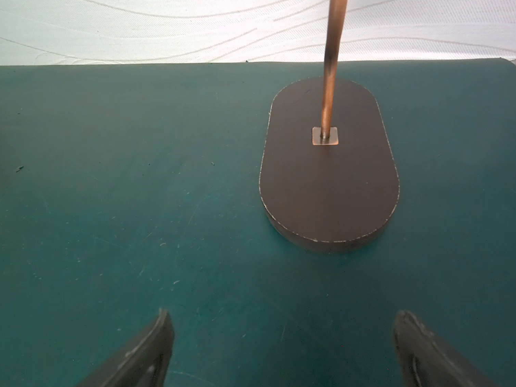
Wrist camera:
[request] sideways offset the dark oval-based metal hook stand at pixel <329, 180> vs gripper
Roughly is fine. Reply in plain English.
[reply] For the dark oval-based metal hook stand at pixel <329, 180>: 4 cm right.
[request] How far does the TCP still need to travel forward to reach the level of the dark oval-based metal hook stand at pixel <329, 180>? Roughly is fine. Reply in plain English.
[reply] I'd say 13 cm.
